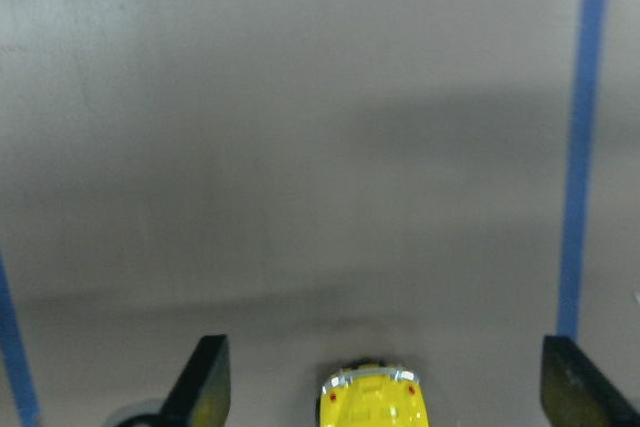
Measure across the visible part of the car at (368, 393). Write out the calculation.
Actual size ≈ 4.3 cm
Edges: (320, 393), (422, 393)
Size in pixels = 422 - 320 = 102 px
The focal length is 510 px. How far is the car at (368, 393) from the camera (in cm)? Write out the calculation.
Distance = focal length · actual size / size in pixels = 510 · 4.3 / 102 = 21.5 cm
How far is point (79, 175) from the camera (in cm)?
20.1
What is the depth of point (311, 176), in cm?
20.5
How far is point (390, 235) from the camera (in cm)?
21.3
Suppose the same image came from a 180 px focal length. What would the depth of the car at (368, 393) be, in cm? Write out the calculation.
Distance = focal length · actual size / size in pixels = 180 · 4.3 / 102 = 7.6 cm
